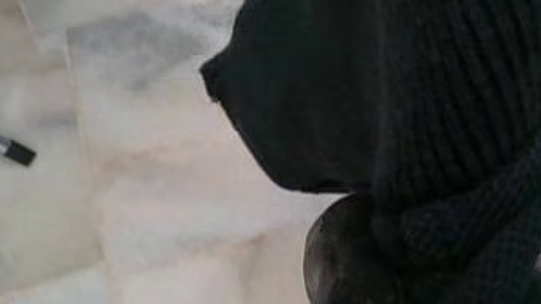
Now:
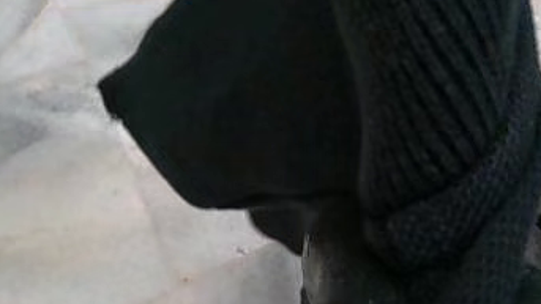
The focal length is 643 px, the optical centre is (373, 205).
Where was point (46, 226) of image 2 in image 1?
[198, 139]
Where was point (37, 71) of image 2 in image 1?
out of view
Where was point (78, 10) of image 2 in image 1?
out of view
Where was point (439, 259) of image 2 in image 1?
on the gripper
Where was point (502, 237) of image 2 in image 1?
on the gripper
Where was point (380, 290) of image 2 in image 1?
on the gripper
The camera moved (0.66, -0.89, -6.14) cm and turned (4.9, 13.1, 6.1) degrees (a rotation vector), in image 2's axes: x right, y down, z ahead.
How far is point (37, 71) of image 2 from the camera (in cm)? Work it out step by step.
Same point in image 1: out of view, so can't triangulate
Estimated depth ~ 87.4 cm
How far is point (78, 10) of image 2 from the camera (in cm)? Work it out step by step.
Same point in image 1: out of view, so can't triangulate
Estimated depth ~ 90.8 cm
